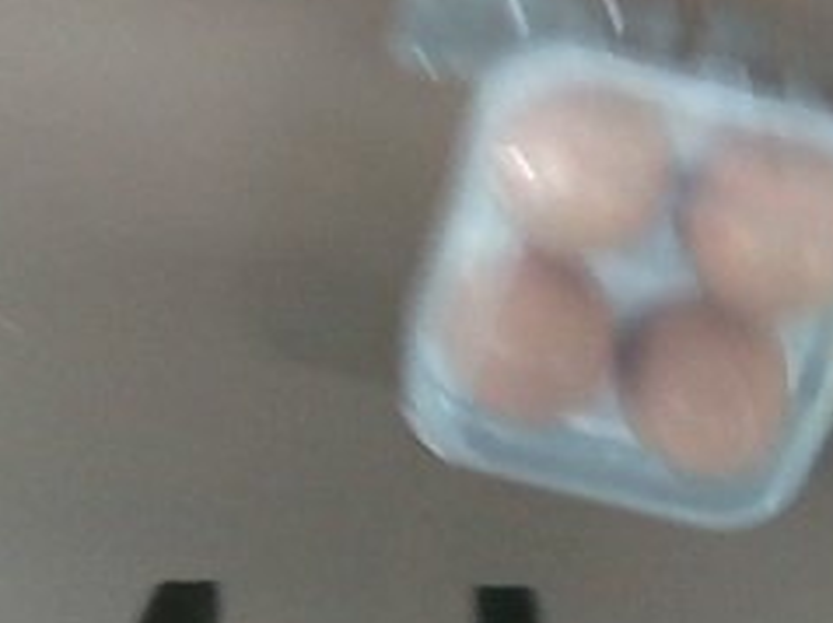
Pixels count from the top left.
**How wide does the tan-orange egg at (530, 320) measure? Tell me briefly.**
The tan-orange egg at (530, 320) is roughly 0.042 m across.

